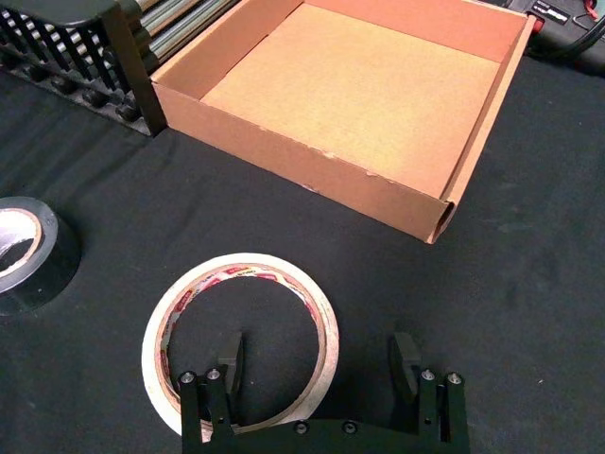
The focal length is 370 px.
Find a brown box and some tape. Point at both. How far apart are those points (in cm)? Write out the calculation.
Brown box: at (366, 101), depth ≈ 27.8 cm
Tape: at (39, 271), depth ≈ 18.2 cm
Difference across the image ≈ 21.2 cm
Depth difference = 27.8 - 18.2 = 9.6 cm
Distance = sqrt(difference across the image^2 + depth difference^2) = sqrt(21.2^2 + 9.6^2) = 23.3 cm
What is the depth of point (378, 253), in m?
0.21
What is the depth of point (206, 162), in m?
0.25
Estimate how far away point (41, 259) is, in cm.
18.2
